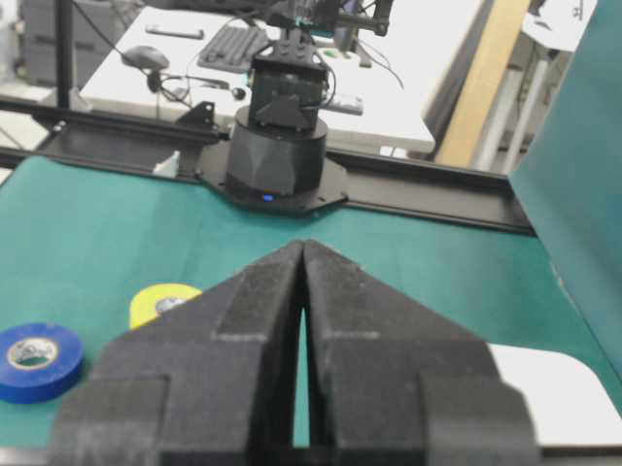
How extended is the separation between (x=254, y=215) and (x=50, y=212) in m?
0.22

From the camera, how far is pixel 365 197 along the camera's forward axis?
0.81m

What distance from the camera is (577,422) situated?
1.743 ft

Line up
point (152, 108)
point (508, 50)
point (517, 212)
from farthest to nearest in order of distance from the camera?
point (508, 50), point (152, 108), point (517, 212)

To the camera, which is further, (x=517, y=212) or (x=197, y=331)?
(x=517, y=212)

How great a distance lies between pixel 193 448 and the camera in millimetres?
77

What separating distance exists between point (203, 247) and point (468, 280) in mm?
293

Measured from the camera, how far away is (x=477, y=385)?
7.9 cm

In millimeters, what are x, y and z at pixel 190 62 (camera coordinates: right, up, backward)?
(-230, 351, -1232)

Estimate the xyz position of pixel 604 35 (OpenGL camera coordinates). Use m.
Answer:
(0.330, 0.230, -0.699)

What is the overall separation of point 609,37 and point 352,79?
0.79 metres

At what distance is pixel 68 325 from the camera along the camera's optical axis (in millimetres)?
524

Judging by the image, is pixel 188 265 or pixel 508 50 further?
pixel 508 50

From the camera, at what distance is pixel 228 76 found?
1202mm

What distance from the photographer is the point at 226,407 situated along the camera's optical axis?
79 mm

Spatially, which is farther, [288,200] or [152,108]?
[152,108]

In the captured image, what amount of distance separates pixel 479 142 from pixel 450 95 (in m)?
0.29

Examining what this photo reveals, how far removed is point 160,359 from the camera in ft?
0.27

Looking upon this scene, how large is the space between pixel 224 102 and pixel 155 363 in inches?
41.11

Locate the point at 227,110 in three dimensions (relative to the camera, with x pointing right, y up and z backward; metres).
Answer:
(-0.134, 0.221, -1.056)

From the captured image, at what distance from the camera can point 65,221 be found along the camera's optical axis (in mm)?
650

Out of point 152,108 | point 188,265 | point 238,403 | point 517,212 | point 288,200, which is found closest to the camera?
point 238,403

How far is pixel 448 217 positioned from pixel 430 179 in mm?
116
